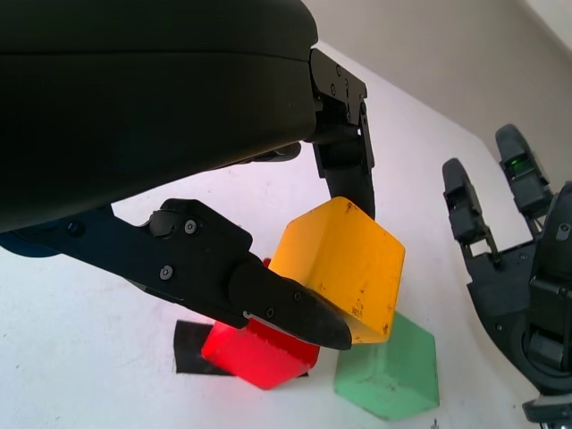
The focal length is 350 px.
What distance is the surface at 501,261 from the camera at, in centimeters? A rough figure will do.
Approx. 17 cm.
